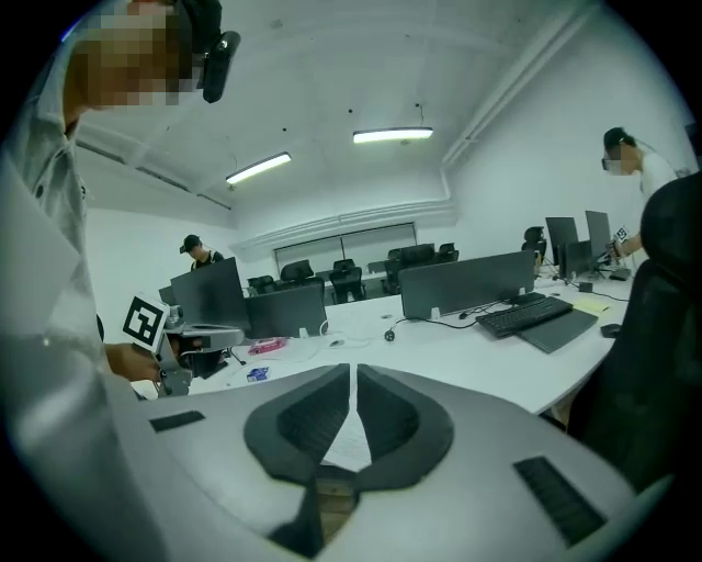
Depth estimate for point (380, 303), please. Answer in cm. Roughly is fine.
120 centimetres
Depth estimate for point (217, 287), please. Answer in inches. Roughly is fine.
27 inches
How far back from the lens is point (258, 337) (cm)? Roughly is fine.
83 centimetres
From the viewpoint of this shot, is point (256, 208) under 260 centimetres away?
No
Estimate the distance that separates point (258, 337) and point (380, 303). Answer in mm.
831 millimetres
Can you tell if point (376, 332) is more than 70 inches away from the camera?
No
